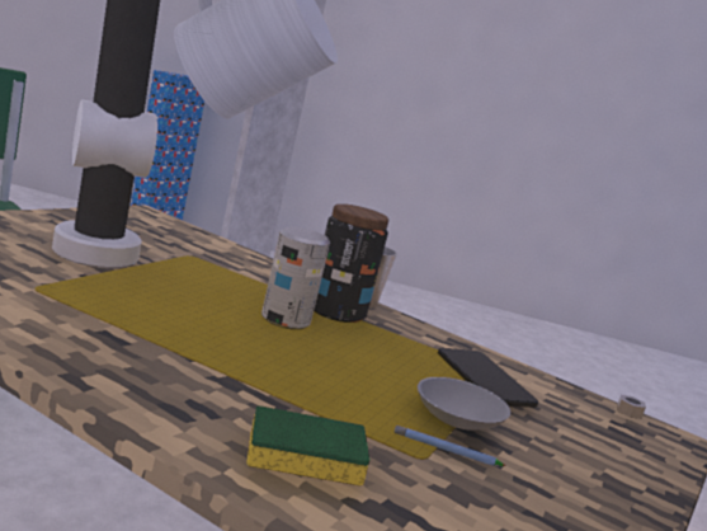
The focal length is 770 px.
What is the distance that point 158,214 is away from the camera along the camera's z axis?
1418mm

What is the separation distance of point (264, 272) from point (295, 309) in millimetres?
248

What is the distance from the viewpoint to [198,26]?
0.528 metres

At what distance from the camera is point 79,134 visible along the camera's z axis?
1014 millimetres

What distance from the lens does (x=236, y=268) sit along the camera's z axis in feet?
3.971

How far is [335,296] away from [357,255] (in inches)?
2.55

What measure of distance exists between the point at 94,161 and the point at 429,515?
657mm

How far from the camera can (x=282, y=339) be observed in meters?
0.962

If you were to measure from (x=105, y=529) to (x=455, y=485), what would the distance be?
49.77 inches

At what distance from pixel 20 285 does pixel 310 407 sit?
1.308ft

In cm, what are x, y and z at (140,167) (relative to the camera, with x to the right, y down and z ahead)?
(-28.9, -13.3, 105.6)

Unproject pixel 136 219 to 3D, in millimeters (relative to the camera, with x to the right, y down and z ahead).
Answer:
(-376, -80, 1348)

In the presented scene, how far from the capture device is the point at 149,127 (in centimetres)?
104.7

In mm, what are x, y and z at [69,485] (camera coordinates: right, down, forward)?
(-678, 525, 1852)

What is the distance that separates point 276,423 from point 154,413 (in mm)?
116

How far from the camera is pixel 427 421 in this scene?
83.4cm

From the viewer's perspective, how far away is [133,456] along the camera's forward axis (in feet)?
2.164

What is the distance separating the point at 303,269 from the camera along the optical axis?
3.210ft
